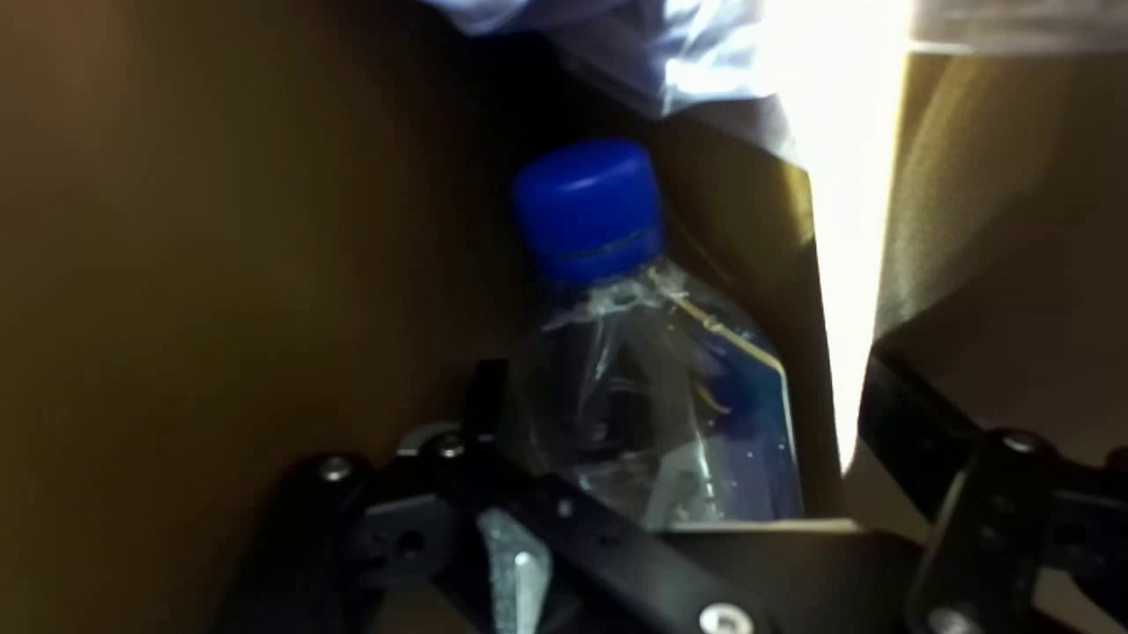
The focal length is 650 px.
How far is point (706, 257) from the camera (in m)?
0.159
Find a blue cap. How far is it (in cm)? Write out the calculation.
Pixel: (592, 211)
Edge pixels: (521, 232), (657, 190)
Apparent size = sqrt((657 - 521)^2 + (232 - 190)^2) = 142 px
Actual size ≈ 3.1 cm
Distance = focal length * actual size / apparent size = 650 * 3.1 / 142 = 14.2 cm
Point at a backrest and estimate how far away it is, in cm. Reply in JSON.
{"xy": [220, 291], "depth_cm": 9.8}
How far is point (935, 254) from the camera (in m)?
0.137
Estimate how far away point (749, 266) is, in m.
0.155
